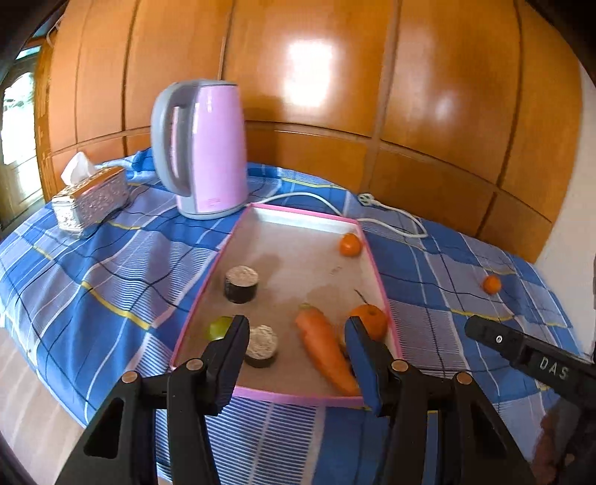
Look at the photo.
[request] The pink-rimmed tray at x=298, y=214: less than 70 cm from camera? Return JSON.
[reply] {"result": true}
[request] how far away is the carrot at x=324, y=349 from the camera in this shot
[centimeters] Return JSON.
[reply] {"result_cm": 18.3}
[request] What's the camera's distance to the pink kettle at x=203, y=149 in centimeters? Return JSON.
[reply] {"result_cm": 30.9}
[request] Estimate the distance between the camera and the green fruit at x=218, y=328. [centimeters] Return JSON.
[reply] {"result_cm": 17.5}
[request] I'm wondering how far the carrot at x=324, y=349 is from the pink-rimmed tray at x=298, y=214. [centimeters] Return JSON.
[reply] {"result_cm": 24.9}
